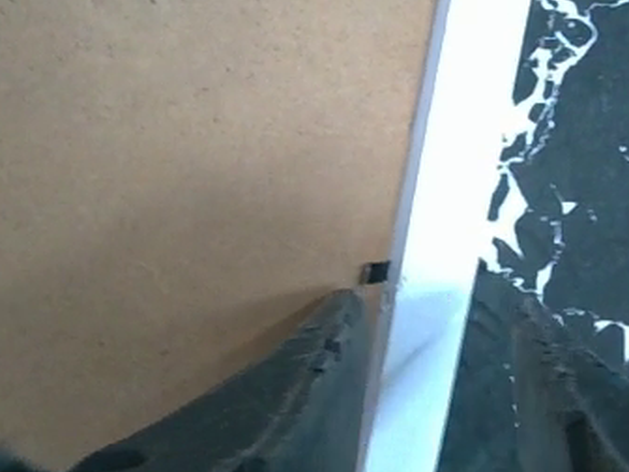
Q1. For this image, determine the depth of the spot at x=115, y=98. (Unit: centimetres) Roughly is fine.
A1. Looks like 12 centimeters.

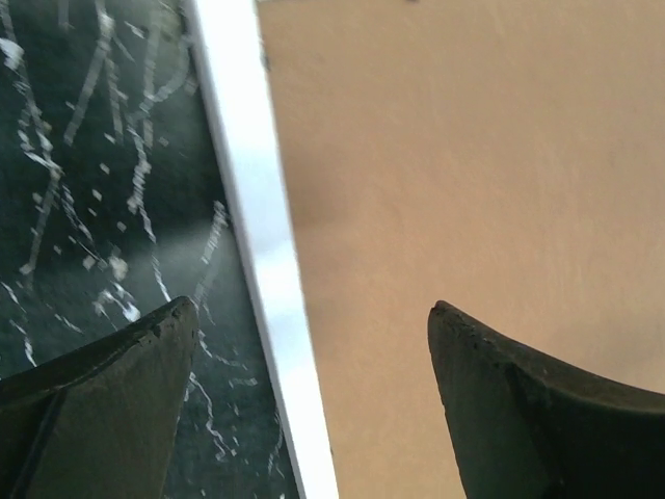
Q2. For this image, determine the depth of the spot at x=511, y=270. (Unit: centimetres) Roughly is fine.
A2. Looks like 24 centimeters.

